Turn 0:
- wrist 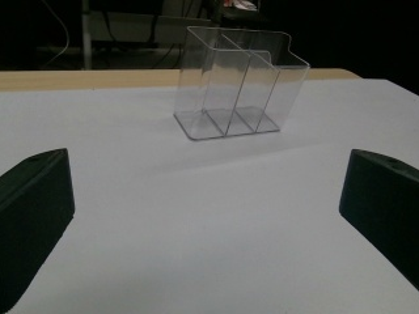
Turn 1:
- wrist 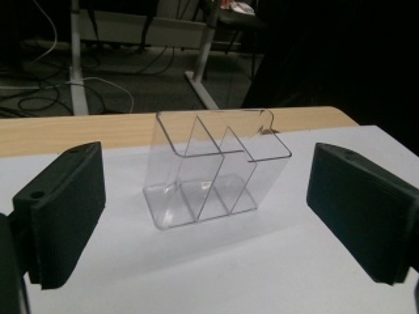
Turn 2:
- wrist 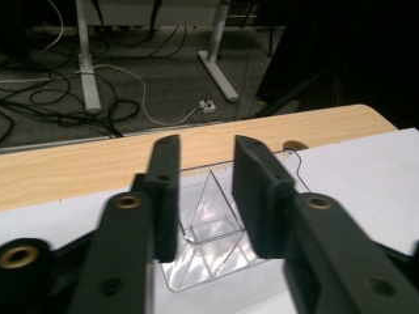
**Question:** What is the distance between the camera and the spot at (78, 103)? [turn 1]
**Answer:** 54.2 in

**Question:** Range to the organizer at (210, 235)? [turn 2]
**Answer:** 11.9 in

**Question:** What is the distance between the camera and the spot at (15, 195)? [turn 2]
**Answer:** 12.0 in

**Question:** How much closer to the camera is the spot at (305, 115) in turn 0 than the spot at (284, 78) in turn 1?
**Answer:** 38.8 in

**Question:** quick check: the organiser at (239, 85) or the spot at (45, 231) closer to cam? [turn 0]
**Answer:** the spot at (45, 231)

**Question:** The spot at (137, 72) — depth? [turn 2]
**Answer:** 63.0 in

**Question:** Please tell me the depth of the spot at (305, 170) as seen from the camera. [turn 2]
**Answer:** 15.8 in

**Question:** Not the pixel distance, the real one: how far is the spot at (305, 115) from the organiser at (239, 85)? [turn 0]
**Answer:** 6.5 in

